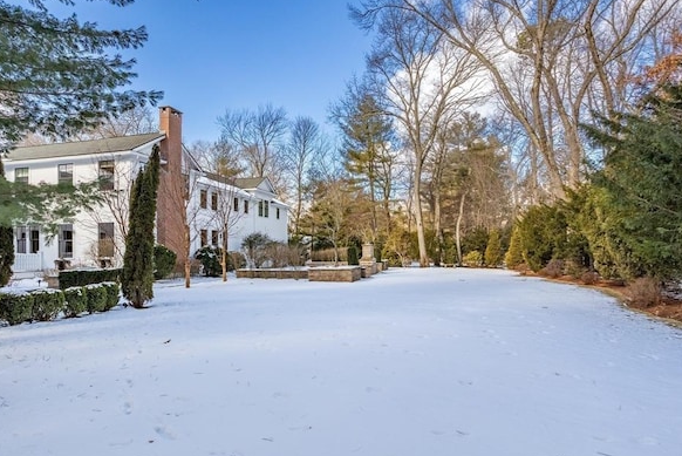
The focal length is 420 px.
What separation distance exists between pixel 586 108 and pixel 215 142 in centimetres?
2598

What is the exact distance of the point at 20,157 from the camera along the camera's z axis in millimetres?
18623

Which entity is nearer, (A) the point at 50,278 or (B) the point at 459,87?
(A) the point at 50,278

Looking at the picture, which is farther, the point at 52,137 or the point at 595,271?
the point at 595,271

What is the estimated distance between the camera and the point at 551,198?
742 inches

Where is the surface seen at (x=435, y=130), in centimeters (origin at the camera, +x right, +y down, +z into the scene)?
(522, -539, 2311)

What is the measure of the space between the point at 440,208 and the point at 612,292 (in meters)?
19.0

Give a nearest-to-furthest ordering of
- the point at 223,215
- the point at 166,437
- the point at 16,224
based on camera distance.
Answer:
the point at 166,437
the point at 16,224
the point at 223,215

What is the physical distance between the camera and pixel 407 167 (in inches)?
1179

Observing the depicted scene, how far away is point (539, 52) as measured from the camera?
14.5m

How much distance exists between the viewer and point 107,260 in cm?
1599

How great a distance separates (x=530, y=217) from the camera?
48.7 feet

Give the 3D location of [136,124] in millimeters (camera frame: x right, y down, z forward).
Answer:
(-13927, -7033, 28388)

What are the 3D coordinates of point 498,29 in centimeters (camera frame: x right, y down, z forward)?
(625, -786, 1653)

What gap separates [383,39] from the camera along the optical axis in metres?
21.5

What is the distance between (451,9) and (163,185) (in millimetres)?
13854

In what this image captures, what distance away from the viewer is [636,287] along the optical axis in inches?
333

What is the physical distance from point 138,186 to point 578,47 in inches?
683

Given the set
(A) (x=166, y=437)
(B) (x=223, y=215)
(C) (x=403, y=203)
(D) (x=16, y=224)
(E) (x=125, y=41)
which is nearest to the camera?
(A) (x=166, y=437)

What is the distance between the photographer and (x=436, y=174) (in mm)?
27909

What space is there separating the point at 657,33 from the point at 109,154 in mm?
22045

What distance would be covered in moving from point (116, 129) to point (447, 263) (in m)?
23.1
